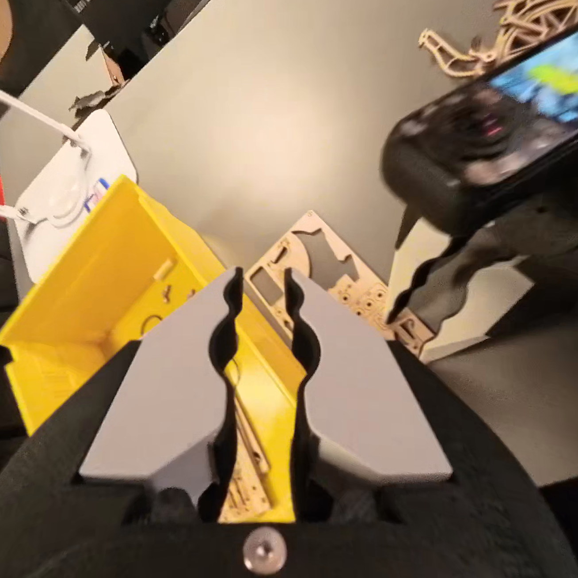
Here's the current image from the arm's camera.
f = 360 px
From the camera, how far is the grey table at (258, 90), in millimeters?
About 388 millimeters
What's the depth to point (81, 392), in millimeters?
About 76 millimeters
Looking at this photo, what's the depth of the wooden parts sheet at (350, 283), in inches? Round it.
About 12 inches
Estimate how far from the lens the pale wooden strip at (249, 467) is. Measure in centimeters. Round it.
About 30 centimeters
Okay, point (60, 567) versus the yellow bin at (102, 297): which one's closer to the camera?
Point (60, 567)
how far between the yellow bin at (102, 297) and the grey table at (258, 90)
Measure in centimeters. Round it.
About 27 centimeters
